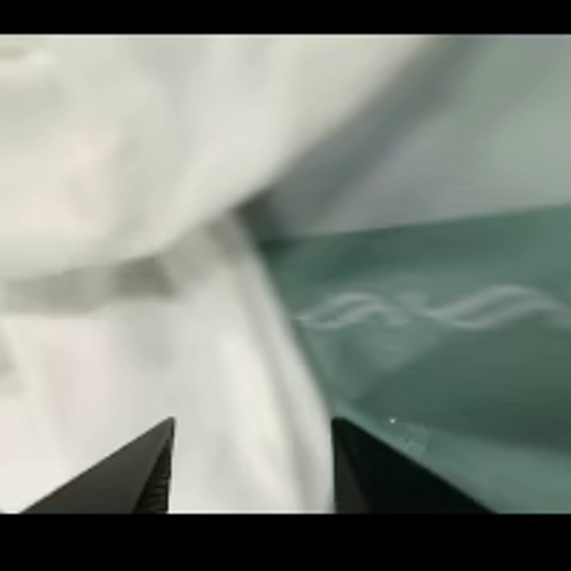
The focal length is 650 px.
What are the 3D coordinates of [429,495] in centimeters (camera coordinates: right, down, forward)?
(3.1, 4.5, 14.1)

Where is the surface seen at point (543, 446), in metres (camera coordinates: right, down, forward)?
(0.058, 0.036, 0.149)

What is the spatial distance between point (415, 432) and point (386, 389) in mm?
13

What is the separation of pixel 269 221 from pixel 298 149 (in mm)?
22

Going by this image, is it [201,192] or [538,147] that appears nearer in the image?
[538,147]

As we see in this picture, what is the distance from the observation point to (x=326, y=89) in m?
0.136

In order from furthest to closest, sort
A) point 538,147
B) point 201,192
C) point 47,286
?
point 47,286 > point 201,192 > point 538,147

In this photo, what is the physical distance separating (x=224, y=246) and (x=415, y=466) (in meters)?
0.074

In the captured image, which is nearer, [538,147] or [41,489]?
[538,147]

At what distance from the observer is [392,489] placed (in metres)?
0.147

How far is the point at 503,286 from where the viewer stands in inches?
5.38

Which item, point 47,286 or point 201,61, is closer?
point 201,61

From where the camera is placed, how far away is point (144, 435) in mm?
174

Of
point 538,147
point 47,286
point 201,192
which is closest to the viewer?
point 538,147

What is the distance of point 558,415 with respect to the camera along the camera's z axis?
14.4 cm

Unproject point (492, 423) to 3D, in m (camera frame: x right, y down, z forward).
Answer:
(0.048, 0.032, 0.154)

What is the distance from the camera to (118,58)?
163 mm

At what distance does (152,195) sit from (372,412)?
84 mm

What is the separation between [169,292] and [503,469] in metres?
0.104

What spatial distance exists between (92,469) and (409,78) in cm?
10.9

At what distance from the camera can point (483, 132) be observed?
0.403ft

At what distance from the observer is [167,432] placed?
0.178m

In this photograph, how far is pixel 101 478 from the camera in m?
0.144
